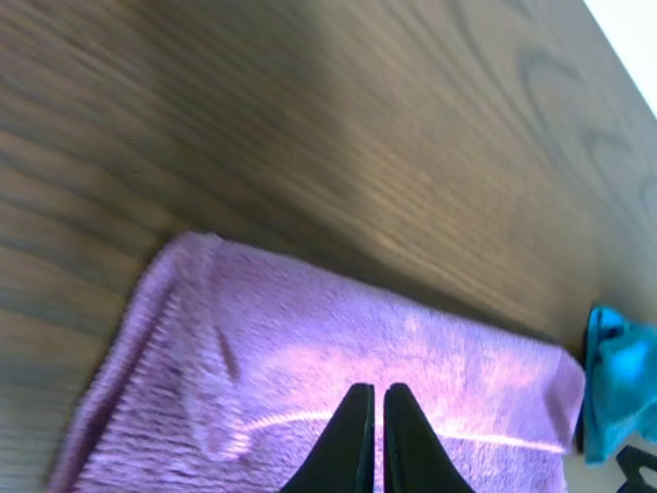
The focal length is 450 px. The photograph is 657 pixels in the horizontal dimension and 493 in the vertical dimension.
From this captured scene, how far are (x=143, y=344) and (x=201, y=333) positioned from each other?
19mm

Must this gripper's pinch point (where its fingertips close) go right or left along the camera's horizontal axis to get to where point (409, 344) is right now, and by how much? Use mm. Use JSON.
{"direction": "right", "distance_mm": 33}

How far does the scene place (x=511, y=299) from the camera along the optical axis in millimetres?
292

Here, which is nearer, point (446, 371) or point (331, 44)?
point (331, 44)

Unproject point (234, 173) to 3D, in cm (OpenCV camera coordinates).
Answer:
(-3.6, -2.9, 17.9)

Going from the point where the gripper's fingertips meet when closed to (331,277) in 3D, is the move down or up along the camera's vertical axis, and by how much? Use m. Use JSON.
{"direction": "up", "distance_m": 0.020}

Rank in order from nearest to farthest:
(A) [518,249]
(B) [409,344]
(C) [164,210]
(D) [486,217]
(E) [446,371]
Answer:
(C) [164,210], (B) [409,344], (E) [446,371], (D) [486,217], (A) [518,249]

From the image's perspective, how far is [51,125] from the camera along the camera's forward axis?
5.72 inches

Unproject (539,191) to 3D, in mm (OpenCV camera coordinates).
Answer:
(155, -41, 310)

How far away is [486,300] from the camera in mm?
276

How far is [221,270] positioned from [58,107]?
7.3 cm

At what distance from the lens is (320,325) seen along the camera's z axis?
0.195 m

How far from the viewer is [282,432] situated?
0.186 m

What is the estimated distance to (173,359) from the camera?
0.538 feet

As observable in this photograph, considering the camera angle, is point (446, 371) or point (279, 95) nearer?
point (279, 95)

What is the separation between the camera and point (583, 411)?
341mm

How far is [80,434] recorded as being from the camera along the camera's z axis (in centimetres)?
15.2

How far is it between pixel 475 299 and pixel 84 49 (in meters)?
0.228

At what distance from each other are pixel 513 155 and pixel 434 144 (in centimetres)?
8.0

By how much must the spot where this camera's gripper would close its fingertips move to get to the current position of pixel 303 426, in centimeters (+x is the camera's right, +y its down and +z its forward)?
(-2.0, 4.3, 9.7)

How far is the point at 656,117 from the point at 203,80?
0.497 m

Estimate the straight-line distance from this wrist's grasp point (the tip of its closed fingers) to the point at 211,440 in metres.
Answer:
0.101

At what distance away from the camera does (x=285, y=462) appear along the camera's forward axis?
0.190 m

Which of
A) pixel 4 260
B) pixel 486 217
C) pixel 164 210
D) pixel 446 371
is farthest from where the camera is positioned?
pixel 486 217

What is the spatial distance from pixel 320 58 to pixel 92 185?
0.108 m

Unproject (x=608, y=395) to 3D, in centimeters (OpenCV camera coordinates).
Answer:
(21.9, 11.7, 32.4)

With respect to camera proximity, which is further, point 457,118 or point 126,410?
point 457,118
